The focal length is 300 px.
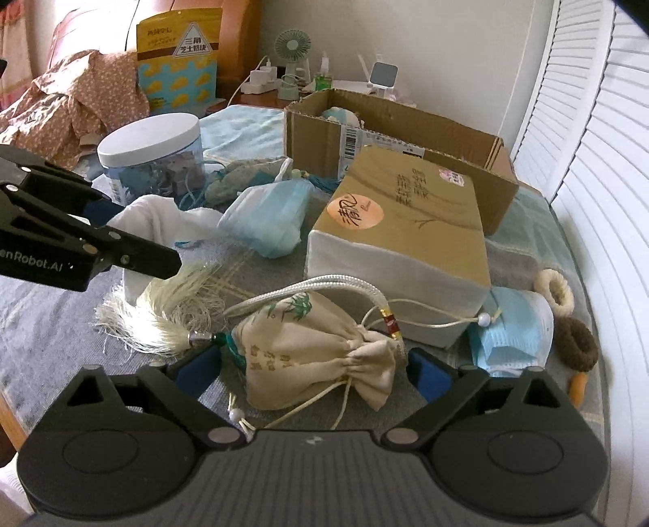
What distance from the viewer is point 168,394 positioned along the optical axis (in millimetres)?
68

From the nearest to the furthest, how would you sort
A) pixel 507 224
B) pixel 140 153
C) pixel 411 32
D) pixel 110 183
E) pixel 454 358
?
pixel 454 358
pixel 140 153
pixel 110 183
pixel 507 224
pixel 411 32

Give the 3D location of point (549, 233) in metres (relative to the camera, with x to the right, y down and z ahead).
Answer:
(0.278, -0.053, 0.275)

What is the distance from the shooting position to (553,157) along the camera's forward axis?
438 millimetres

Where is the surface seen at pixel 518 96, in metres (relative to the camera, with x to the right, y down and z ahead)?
(0.608, -0.539, 0.619)

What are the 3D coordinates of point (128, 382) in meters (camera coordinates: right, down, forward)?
(-0.055, 0.031, 0.074)

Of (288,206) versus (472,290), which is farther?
(288,206)

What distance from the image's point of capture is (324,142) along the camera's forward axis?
259 millimetres

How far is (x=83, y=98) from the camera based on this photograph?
0.496 metres

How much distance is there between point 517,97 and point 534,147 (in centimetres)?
21.9

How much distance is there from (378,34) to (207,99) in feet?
1.861

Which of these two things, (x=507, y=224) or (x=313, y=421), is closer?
(x=313, y=421)

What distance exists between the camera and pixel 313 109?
0.303m

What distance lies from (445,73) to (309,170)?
769 millimetres

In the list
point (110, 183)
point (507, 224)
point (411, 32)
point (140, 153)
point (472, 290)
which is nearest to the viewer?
point (472, 290)

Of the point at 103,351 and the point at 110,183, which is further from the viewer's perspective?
the point at 110,183

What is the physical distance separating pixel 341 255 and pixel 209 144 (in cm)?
30.0

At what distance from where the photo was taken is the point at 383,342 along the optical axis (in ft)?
0.398

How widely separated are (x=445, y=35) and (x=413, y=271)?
92.2 centimetres

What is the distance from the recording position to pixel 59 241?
0.084m

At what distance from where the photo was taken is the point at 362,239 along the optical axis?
0.468 feet

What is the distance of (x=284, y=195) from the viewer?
8.14 inches

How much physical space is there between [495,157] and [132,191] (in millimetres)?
383
